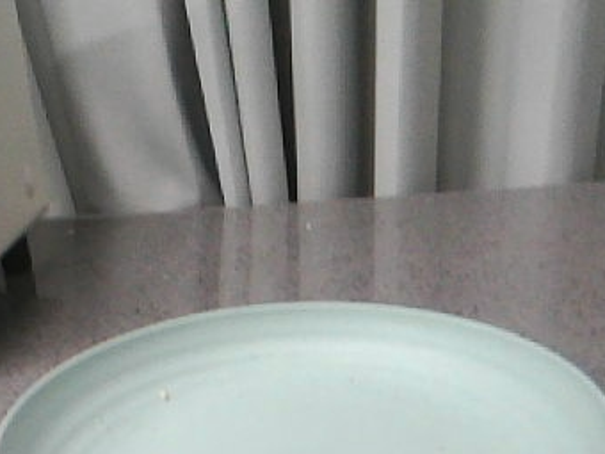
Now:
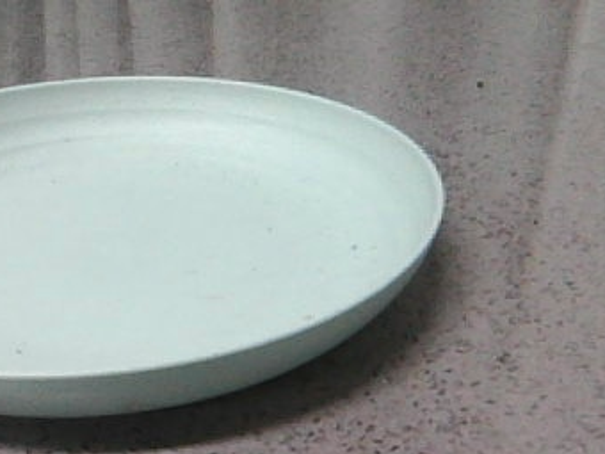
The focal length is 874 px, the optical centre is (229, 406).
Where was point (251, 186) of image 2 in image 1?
[423, 405]
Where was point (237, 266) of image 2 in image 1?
out of view
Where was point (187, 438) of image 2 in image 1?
out of view
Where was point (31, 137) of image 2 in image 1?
[221, 355]
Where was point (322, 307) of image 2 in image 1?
out of view
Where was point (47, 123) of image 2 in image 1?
[236, 343]
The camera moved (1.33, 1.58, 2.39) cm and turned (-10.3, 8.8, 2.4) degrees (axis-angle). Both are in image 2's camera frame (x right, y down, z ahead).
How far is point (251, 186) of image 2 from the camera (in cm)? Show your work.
In image 1: (423, 405)
Lens distortion: small
With the camera's turn undone = (423, 405) rotated by (10.3, -8.8, -2.4) degrees = (284, 242)
Disparity in y = 242 - 186 = 56 px
Pixels from centre = 242 - 406 = -164 px
Depth = (focal length * move down - pixels from centre * move ahead) / disparity = (874 * 1.58 - (-164) * 2.39) / 56 = (1380.92 - (-391.96)) / 56 = 1772.88 / 56 = 31.7 cm
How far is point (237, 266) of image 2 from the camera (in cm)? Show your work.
In image 1: out of view, so can't triangulate
Estimated depth ~ 27.3 cm
